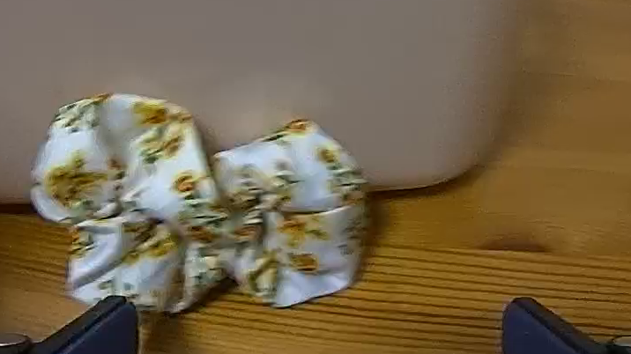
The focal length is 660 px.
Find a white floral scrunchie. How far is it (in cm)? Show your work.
Position in the image: (277, 213)
Edges: (33, 188), (363, 230)
Size in the image = √((363 − 33)² + (230 − 188)²) = 333 px
Actual size ≈ 8.5 cm
Distance from the camera = focal length × actual size / size in the image = 660 × 8.5 / 333 = 16.8 cm
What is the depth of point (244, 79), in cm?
15.7
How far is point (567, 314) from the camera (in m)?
0.17
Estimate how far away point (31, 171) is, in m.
0.17
